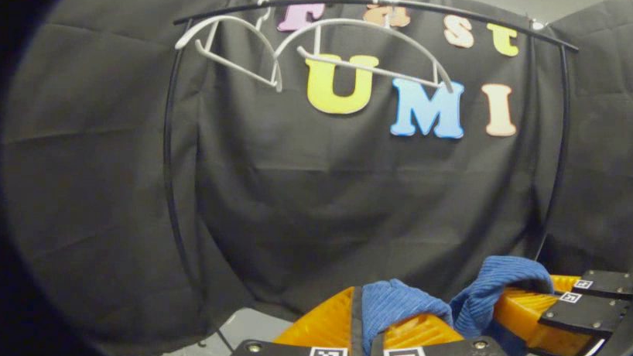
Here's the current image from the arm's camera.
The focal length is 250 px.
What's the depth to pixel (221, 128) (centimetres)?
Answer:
112.0 centimeters
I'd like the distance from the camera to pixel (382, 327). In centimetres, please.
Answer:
8.9 centimeters
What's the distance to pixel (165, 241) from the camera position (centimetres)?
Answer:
92.9 centimeters
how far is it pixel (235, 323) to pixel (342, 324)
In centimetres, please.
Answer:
133.0 centimeters
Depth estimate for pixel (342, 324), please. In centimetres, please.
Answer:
9.6 centimeters
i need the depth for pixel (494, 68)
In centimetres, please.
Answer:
83.7 centimeters
